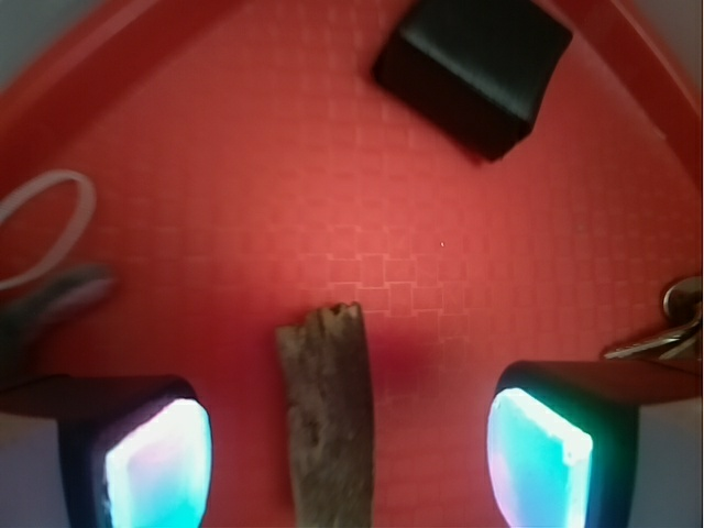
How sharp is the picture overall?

Somewhat soft and blurry

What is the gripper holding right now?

Nothing

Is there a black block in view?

Yes, near the top

i need the depth for the wood chip at (328, 413)
Reply in plain English.

I'd estimate 8.6 cm.

